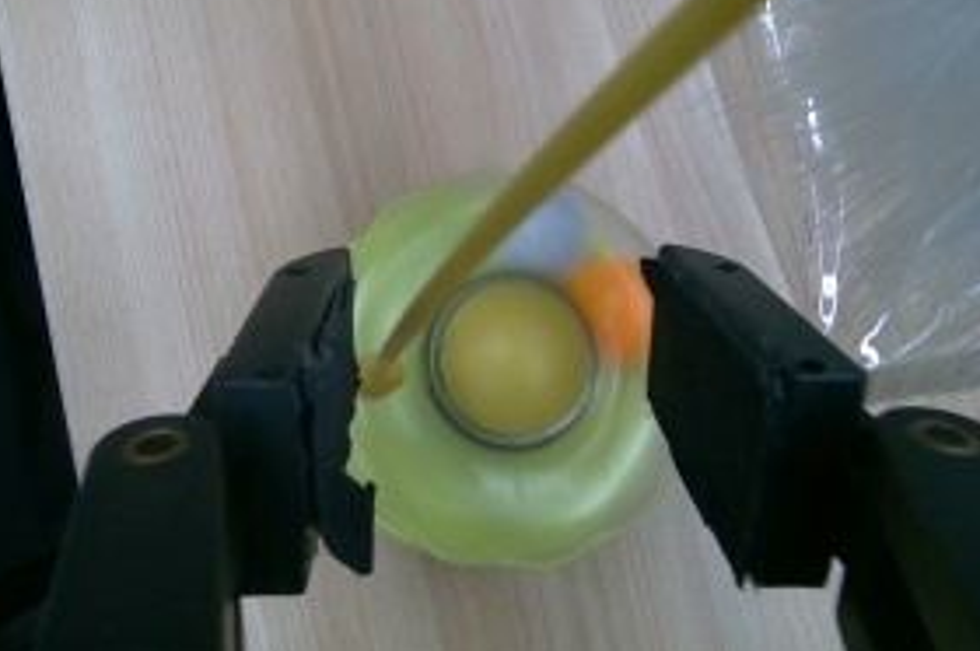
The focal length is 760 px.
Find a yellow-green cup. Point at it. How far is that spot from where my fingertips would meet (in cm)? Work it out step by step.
Where the fingertips would meet: at (503, 296), depth ≈ 11.2 cm
Yellow-green cup: at (509, 418), depth ≈ 15.4 cm
Forward = object depth - fingertip depth = 15.4 - 11.2 = 4.2 cm
Right of the fingertips ≈ 0.5 cm
Down from the fingertips ≈ 2.7 cm
Straight-line distance = sqrt(forward^2 + right^2 + down^2) = sqrt(4.2^2 + 0.5^2 + 2.7^2) = 5.0 cm
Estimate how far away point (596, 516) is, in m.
0.16
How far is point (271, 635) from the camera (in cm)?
19.6
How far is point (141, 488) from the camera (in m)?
0.07
